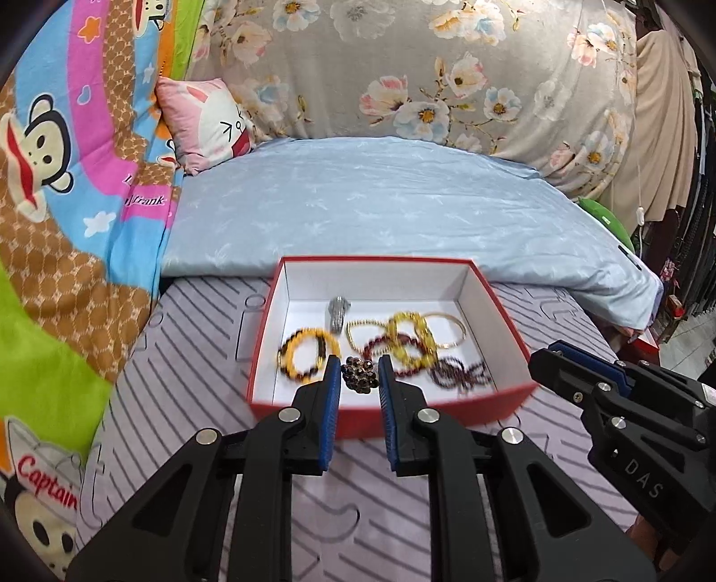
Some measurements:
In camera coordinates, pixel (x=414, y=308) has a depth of 13.2 in.
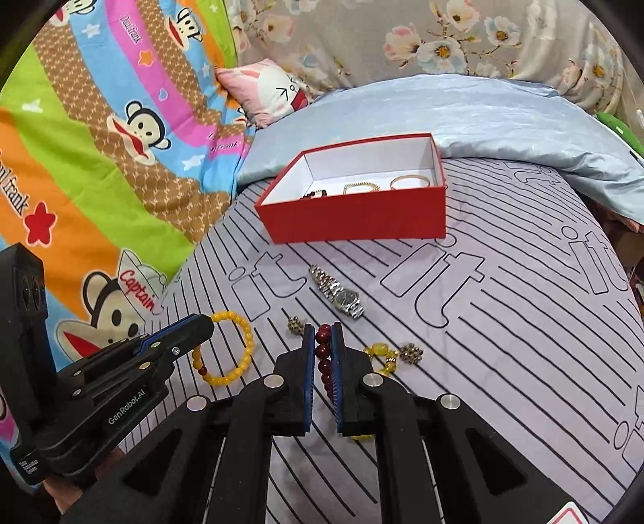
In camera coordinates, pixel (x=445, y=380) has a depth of 6.3 in.
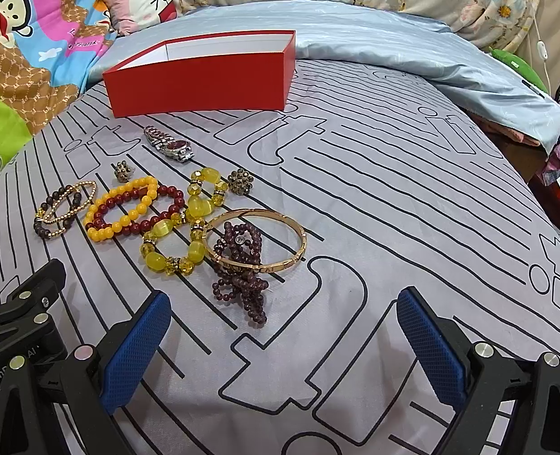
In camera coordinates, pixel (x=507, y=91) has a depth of 15.3 in.
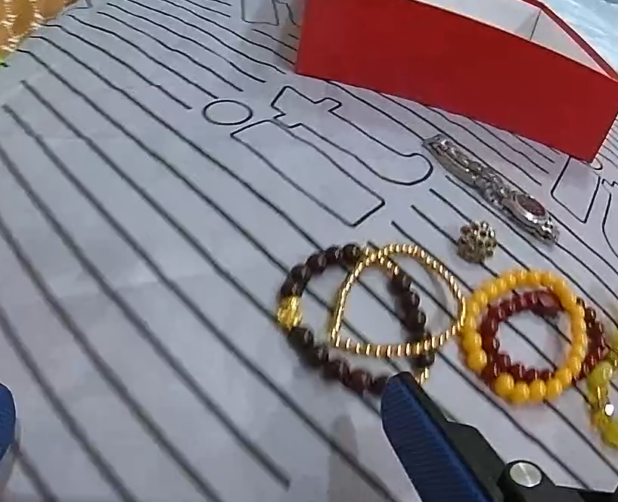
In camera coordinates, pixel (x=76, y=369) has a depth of 5.0 in.
